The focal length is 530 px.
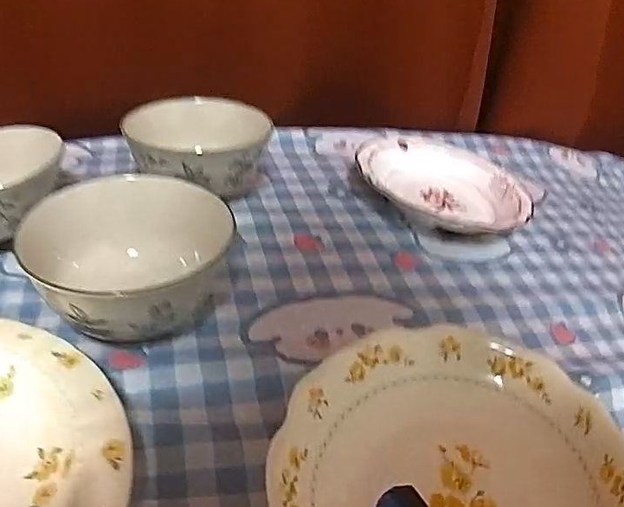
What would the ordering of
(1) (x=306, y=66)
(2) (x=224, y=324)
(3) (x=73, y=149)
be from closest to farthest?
(2) (x=224, y=324), (3) (x=73, y=149), (1) (x=306, y=66)

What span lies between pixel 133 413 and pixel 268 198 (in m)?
0.26

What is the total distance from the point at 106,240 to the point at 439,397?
8.95 inches

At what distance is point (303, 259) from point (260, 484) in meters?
0.20

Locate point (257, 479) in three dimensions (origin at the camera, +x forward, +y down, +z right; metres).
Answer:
(0.245, 0.111, -0.024)

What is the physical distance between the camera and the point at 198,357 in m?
0.30

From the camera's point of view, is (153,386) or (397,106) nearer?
(153,386)

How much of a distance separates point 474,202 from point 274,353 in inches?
12.00

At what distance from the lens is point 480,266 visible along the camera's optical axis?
1.460 ft

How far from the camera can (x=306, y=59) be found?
1.885 feet

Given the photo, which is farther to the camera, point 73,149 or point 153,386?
point 73,149

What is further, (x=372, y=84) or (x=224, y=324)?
(x=372, y=84)

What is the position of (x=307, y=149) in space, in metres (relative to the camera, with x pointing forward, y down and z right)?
(0.588, -0.115, -0.002)

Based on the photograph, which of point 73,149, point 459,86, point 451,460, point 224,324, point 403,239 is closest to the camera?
point 451,460

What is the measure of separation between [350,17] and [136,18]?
0.743ft

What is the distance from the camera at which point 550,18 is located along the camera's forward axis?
605mm

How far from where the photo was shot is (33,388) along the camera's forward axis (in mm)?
238

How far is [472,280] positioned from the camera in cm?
42.3

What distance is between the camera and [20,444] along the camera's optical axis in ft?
0.73

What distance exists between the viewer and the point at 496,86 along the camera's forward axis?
672 mm

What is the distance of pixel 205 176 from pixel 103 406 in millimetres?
221

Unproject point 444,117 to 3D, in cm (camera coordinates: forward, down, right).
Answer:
(65.4, -17.4, 17.4)

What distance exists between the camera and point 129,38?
50.3cm
